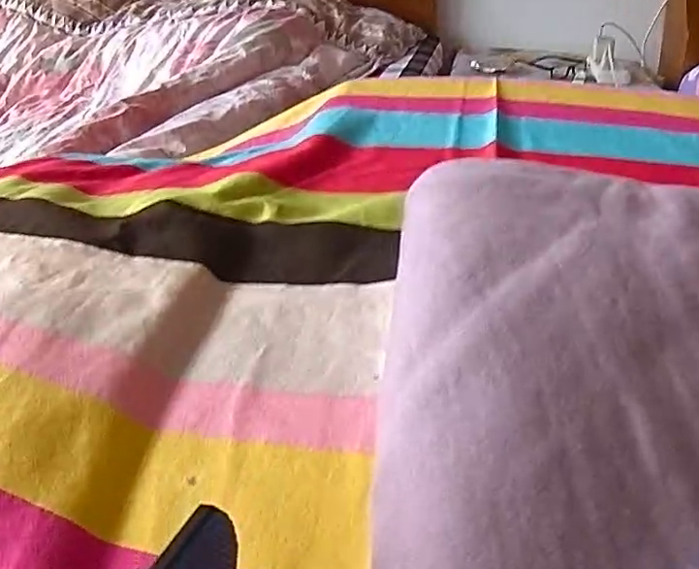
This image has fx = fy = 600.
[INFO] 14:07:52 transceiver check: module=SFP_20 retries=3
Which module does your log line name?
The log line names module SFP_20.
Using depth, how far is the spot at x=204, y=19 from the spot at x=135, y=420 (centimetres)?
~127.2 centimetres.
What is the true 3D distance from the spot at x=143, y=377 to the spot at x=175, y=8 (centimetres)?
~138.6 centimetres.
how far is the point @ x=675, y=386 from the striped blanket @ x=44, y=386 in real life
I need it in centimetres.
~20.9 centimetres.
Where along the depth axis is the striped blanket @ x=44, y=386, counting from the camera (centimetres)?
~19.9 centimetres.
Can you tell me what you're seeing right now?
I see a bed covered with a brightly striped fabric, with a plain lilac piece of fabric on the right, rumpled pink and white bedding behind, and a surface with a white plug and cable in the background.
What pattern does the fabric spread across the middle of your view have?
Wide multicoloured stripes
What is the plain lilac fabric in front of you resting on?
The lilac fabric is resting on the striped fabric.
